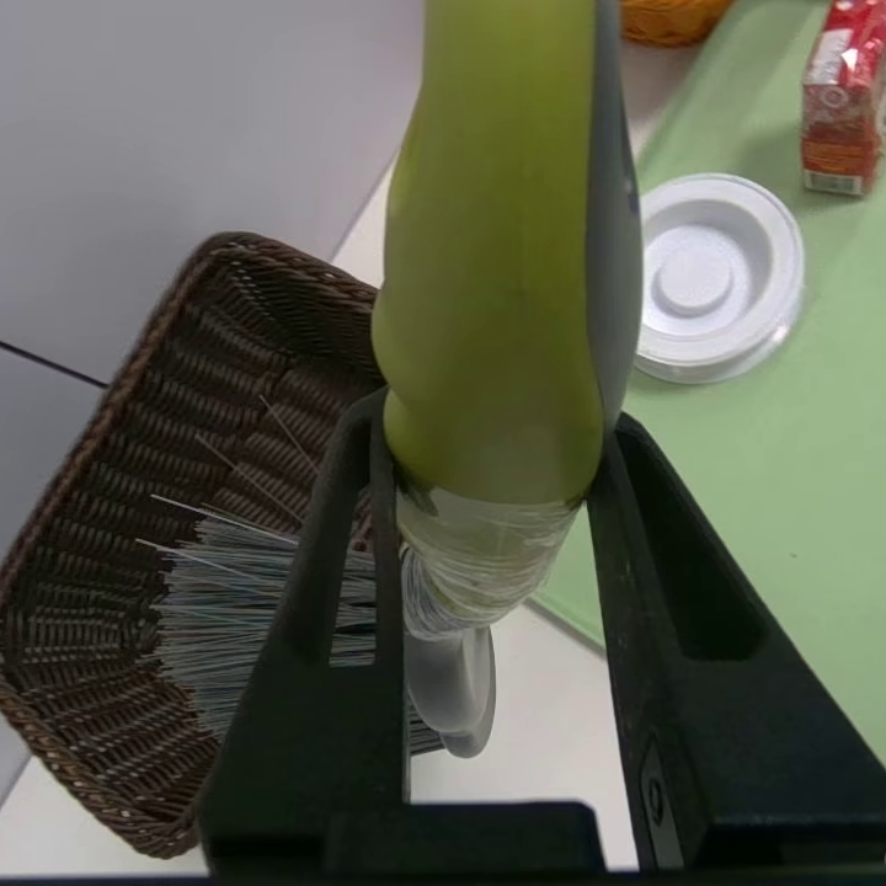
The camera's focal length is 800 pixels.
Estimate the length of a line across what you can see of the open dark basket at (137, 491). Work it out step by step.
Physical span ~ 31.0 cm
Edge pixels: (63, 784), (284, 244)
Span in pixels = sqrt((284 - 63)**2 + (784 - 244)**2) = 583 px
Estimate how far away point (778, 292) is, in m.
0.389
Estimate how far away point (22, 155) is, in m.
0.367
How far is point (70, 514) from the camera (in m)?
0.453
